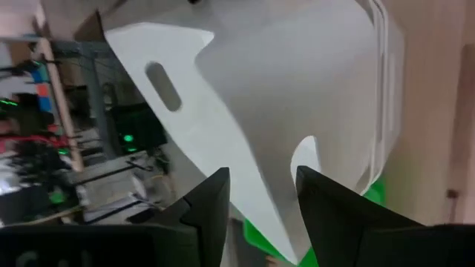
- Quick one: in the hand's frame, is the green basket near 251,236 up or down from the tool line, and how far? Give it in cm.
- It's 17 cm down.
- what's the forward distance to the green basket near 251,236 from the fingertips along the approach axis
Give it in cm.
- 14 cm ahead.
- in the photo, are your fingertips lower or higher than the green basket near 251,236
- In the photo, the fingertips appear higher than the green basket near 251,236.
